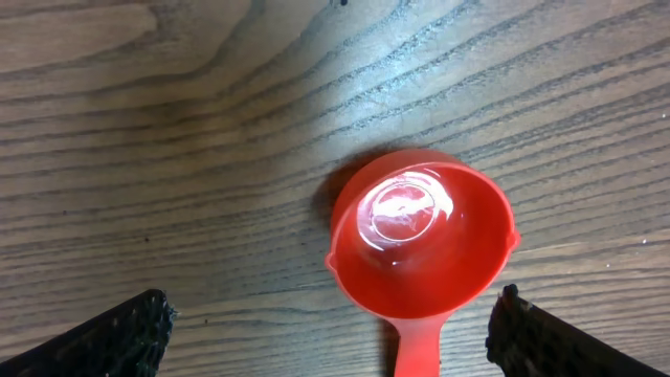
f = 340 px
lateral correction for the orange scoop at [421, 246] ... Right
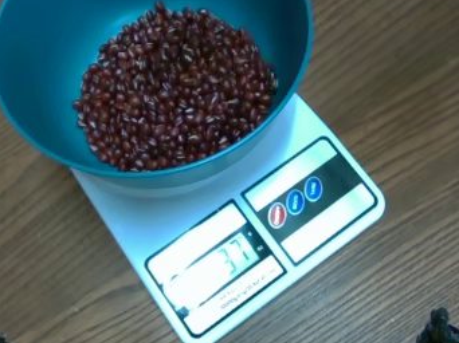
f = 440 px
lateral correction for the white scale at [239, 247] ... Right
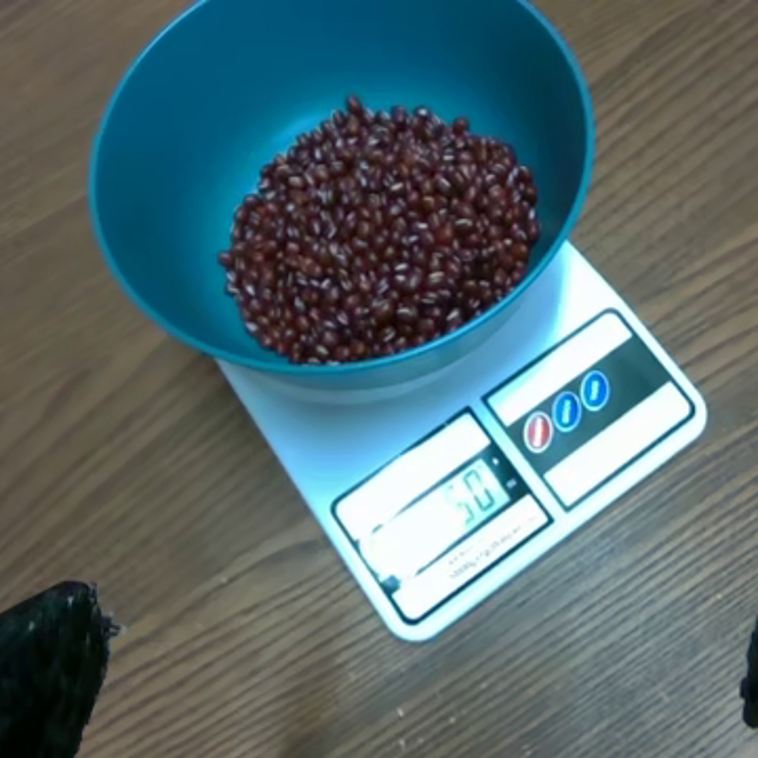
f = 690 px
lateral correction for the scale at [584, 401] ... Right
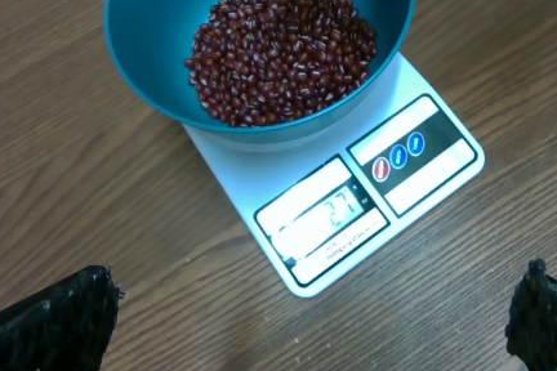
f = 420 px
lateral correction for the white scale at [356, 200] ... Right
